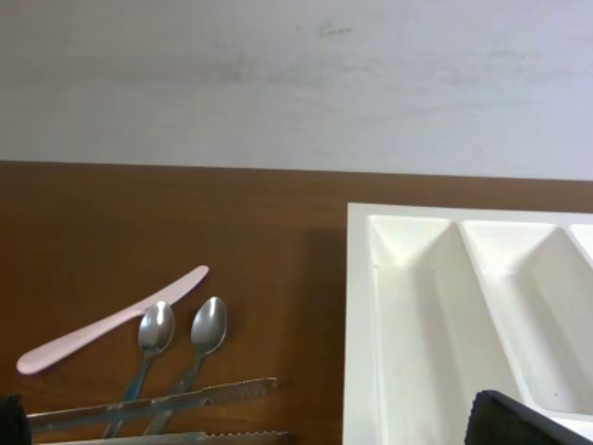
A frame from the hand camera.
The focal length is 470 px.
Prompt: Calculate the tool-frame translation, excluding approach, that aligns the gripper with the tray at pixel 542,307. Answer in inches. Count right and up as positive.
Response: [9, -5]

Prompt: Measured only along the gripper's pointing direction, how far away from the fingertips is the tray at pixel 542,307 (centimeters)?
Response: 25

